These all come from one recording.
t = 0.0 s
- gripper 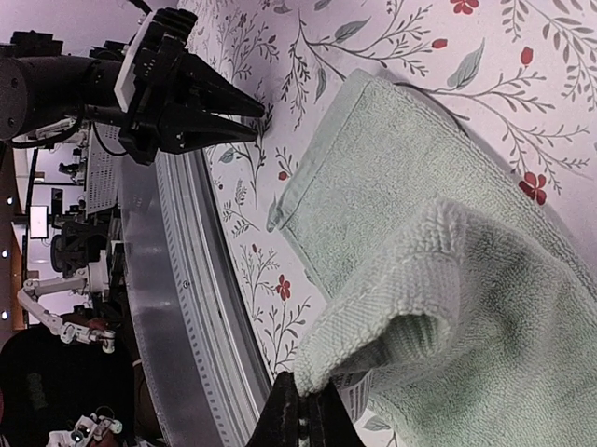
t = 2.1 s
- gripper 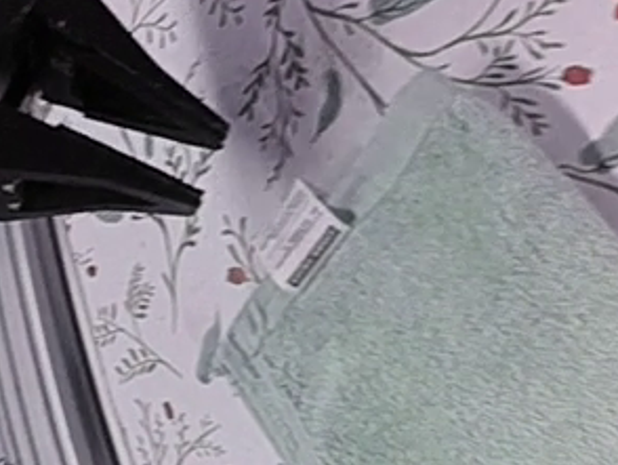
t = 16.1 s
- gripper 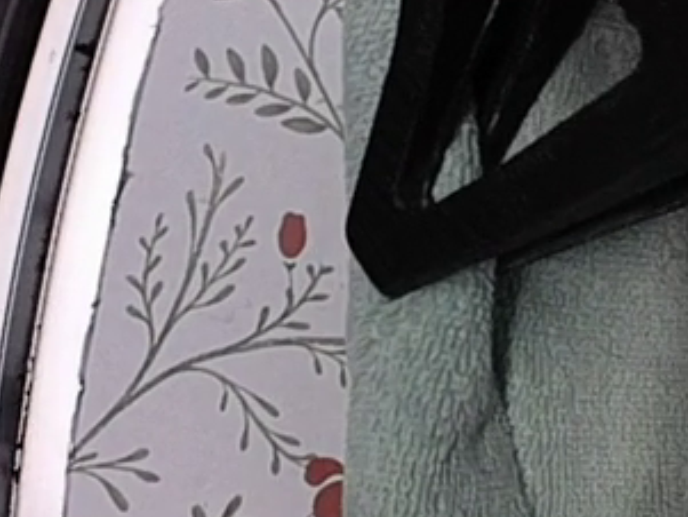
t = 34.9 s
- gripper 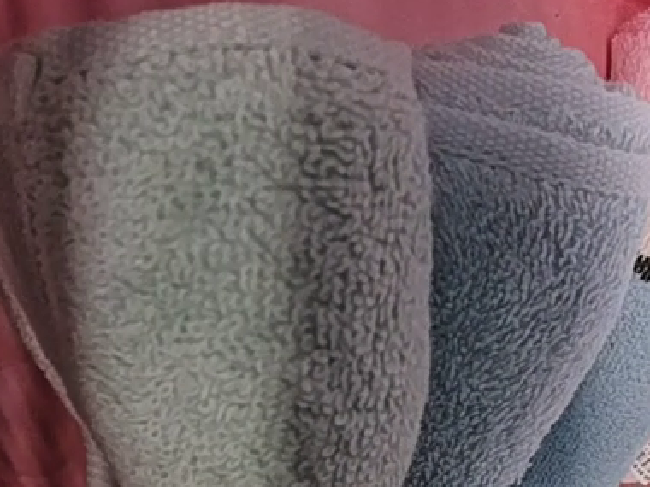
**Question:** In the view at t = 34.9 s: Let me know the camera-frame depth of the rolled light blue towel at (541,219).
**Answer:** Roughly 8.6 cm

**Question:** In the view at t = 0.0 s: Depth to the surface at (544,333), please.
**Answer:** Roughly 9.7 cm

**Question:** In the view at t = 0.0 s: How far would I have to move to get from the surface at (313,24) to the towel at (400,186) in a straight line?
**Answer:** Roughly 15.3 cm

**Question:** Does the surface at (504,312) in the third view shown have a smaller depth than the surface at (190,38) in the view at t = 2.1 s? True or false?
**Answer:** True

